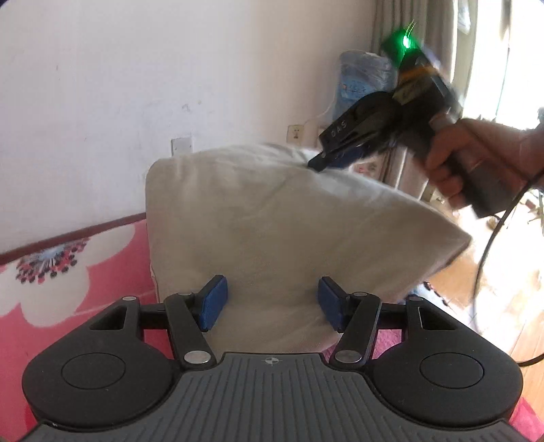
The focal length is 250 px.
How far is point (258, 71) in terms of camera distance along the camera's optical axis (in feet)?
2.77

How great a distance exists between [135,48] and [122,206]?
618 mm

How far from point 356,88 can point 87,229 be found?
1.24 metres

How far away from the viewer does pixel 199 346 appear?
0.07 metres

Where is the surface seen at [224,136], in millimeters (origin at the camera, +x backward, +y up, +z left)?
(-961, 351, 191)

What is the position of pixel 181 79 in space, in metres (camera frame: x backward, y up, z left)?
(-0.753, 0.515, 0.323)

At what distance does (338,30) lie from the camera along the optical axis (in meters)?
0.82

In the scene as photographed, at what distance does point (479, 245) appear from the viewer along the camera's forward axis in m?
1.08

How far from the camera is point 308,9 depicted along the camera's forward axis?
732mm

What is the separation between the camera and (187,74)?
2.468ft

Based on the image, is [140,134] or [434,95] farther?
[140,134]

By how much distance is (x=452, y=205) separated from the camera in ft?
0.57

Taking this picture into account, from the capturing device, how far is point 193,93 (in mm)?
803

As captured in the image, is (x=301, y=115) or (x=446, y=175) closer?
(x=446, y=175)

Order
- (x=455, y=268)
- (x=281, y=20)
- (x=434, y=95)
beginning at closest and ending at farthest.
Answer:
(x=434, y=95) → (x=281, y=20) → (x=455, y=268)

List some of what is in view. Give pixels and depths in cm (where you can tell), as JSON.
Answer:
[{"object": "cream-coloured garment", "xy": [272, 218]}, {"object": "pink floral bedspread", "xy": [68, 271], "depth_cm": 22.8}]

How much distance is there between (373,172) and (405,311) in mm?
1109

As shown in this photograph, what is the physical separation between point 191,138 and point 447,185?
0.91m
